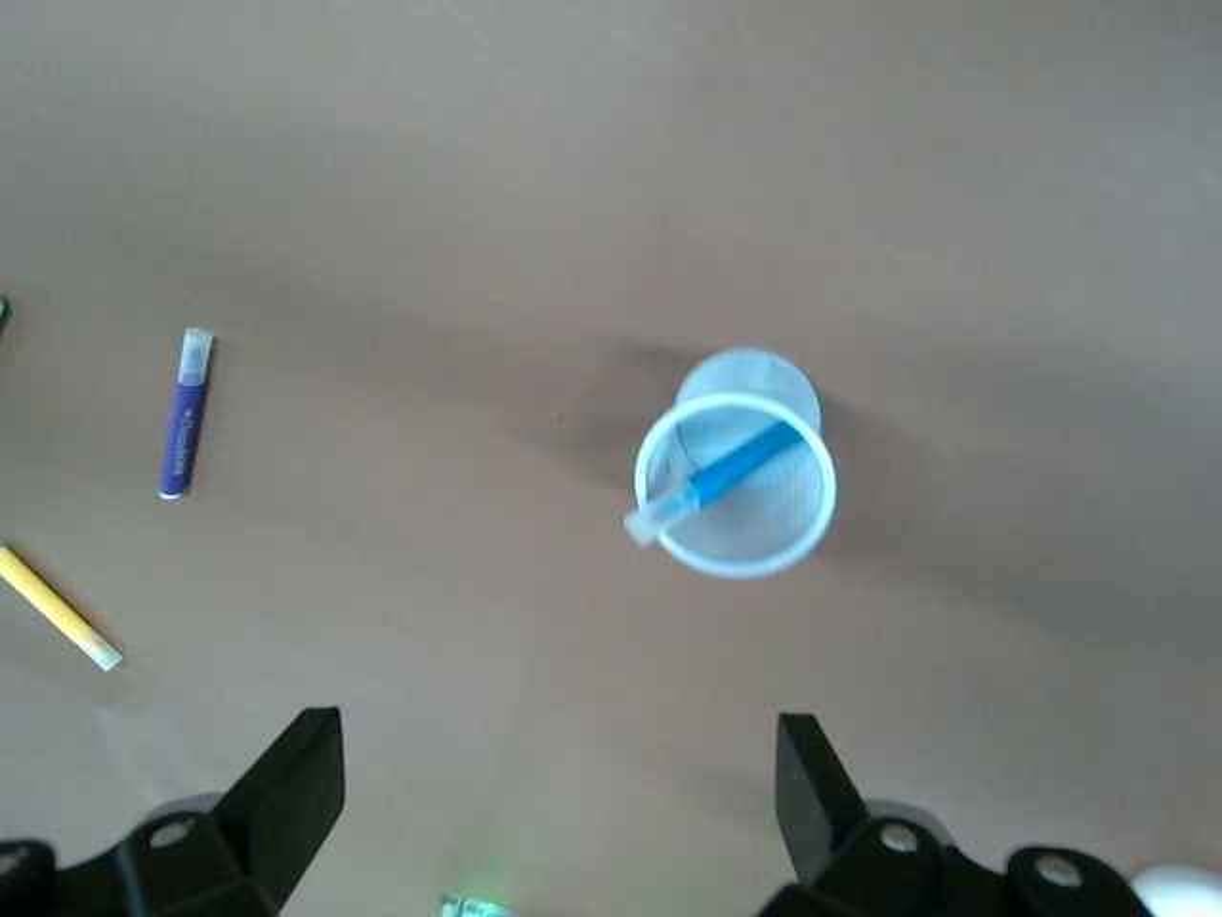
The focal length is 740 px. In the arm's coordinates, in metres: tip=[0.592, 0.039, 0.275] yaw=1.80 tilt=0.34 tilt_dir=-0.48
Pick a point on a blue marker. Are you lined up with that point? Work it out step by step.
Blue marker: pixel (732, 469)
Going straight down, the gripper lands at: (701, 390)
Gap right in the image ≈ 0.023 m
Gap up in the image ≈ -0.022 m
Image right, in the arm's axes = (cos(yaw), sin(yaw)) = (cos(1.80), sin(1.80)) = (-0.227, 0.974)
Image up, in the arm's axes = (-sin(yaw), cos(yaw)) = (-0.974, -0.227)
Move = gap right × image right + gap up × image up = 0.023 × (-0.227, 0.974) + (-0.022) × (-0.974, -0.227) = (0.016, 0.027) m
Target = tip + move = (0.592, 0.039) + (0.016, 0.027) = (0.608, 0.066) m
Length of the move = √(0.016² + 0.027²) = 0.031 m
Lined up (within 0.02 m)? 0.031 ≥ 0.02, so no
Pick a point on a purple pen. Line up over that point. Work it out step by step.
Purple pen: pixel (197, 342)
Going straight down, the gripper lands at: (701, 390)
Gap right in the image ≈ -0.323 m
Gap up in the image ≈ 0.017 m
Image right, in the arm's axes = (cos(yaw), sin(yaw)) = (cos(1.80), sin(1.80)) = (-0.227, 0.974)
Image up, in the arm's axes = (-sin(yaw), cos(yaw)) = (-0.974, -0.227)
Move = gap right × image right + gap up × image up = -0.323 × (-0.227, 0.974) + 0.017 × (-0.974, -0.227) = (0.057, -0.318) m
Target = tip + move = (0.592, 0.039) + (0.057, -0.318) = (0.649, -0.279) m
Length of the move = √(0.057² + (-0.318)²) = 0.323 m
Lined up already (within 0.02 m)? 0.323 ≥ 0.02, so no
